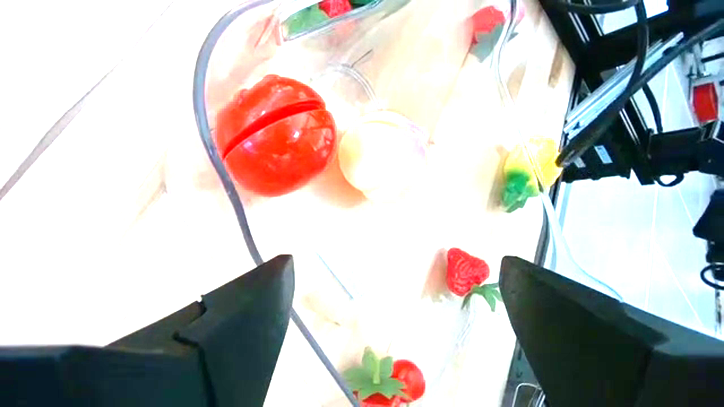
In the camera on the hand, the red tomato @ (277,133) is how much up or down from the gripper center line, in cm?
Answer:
Up: 3.2 cm.
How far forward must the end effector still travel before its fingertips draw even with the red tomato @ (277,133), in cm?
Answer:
5.5 cm.
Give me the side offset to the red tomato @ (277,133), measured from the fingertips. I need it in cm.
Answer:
Left: 4.6 cm.
